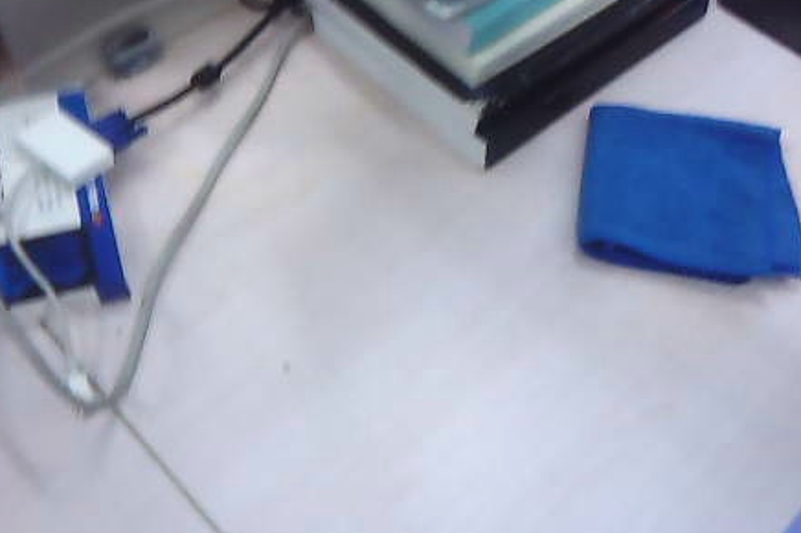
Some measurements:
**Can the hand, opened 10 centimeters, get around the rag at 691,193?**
No

